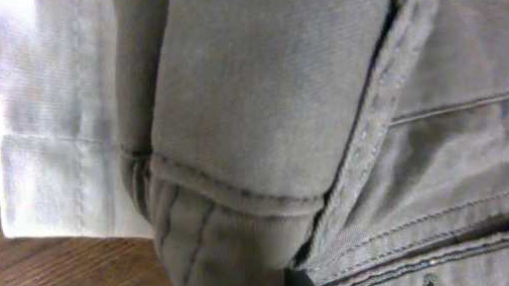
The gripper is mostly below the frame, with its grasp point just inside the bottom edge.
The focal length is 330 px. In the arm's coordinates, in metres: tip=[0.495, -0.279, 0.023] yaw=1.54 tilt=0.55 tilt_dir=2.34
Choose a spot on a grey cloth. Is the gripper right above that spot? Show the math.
Grey cloth: at (450, 183)
Going straight down, the gripper lands at: (224, 240)
Gap right in the image ≈ 0.123 m
Gap up in the image ≈ 0.017 m
Image right, in the arm's axes = (cos(yaw), sin(yaw)) = (cos(1.54), sin(1.54)) = (0.031, 1.000)
Image up, in the arm's axes = (-sin(yaw), cos(yaw)) = (-1.000, 0.031)
Move = gap right * image right + gap up * image up = 0.123 * (0.031, 1.000) + 0.017 * (-1.000, 0.031) = (-0.013, 0.124) m
Target = tip + move = (0.495, -0.279) + (-0.013, 0.124) = (0.482, -0.155) m
Distance to move = sqrt((-0.013)^2 + 0.124^2) = 0.125 m
Lined up (within 0.02 m)? 0.125 >= 0.02, so no
